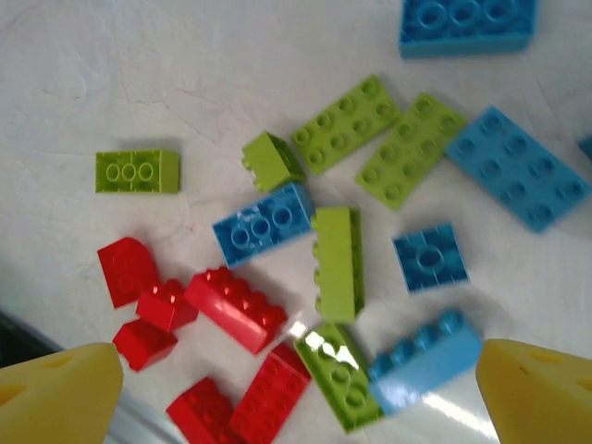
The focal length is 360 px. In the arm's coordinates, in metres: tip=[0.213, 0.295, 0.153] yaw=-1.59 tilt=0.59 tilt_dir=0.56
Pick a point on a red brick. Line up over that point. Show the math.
Red brick: pixel (236, 307)
Going straight down, the gripper lands at: (375, 284)
Offset right in the picture ≈ -0.082 m
Offset up in the picture ≈ -0.014 m
Picture right, in the arm's axes = (cos(yaw), sin(yaw)) = (cos(-1.59), sin(-1.59)) = (-0.019, -1.000)
Picture up, in the arm's axes = (-sin(yaw), cos(yaw)) = (1.000, -0.019)
Move = offset right × picture right + offset up × picture up = -0.082 × (-0.019, -1.000) + (-0.014) × (1.000, -0.019) = (-0.012, 0.082) m
New position = tip + move = (0.213, 0.295) + (-0.012, 0.082) = (0.201, 0.377) m
Length of the move = √((-0.012)² + 0.082²) = 0.083 m
Already lined up (within 0.02 m)? 0.083 ≥ 0.02, so no
